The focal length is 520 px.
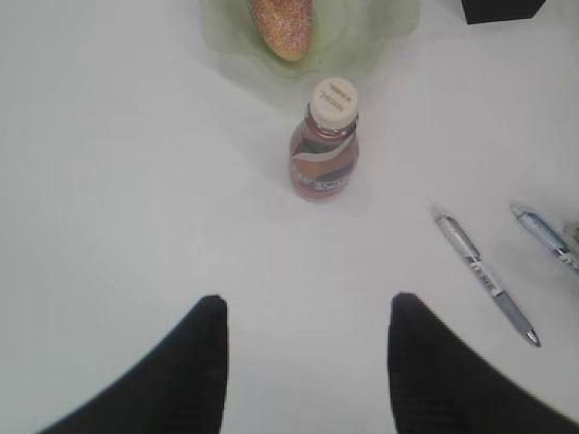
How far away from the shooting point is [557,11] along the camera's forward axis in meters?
0.538

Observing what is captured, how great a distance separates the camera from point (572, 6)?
21.22 inches

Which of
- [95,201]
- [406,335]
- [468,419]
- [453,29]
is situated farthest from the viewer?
[453,29]

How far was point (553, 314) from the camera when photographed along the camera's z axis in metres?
0.465

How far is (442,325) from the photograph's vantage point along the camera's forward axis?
0.100 meters

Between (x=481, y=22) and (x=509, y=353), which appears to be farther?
(x=481, y=22)

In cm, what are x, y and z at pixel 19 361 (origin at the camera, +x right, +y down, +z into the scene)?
(-22.8, 12.2, 45.3)

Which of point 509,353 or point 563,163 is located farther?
point 563,163

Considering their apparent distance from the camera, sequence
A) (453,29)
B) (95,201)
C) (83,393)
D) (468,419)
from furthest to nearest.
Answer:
1. (453,29)
2. (95,201)
3. (83,393)
4. (468,419)

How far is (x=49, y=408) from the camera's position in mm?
445

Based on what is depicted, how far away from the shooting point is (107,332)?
0.458m

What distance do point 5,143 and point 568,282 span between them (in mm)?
536

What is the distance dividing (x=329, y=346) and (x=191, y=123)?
0.246m

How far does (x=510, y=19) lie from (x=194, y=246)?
39.8cm

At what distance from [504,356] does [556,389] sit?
0.050 m

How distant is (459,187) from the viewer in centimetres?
49.1

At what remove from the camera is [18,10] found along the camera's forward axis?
0.528m

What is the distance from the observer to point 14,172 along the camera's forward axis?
0.490m

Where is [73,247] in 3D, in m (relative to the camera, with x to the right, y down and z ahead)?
(-0.193, 0.027, 0.474)

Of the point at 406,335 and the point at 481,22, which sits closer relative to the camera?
the point at 406,335

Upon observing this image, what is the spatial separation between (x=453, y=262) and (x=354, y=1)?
285 millimetres

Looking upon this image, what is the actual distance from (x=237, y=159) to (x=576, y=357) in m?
0.350

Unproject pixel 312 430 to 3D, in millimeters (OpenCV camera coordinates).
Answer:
(19, 177, 442)
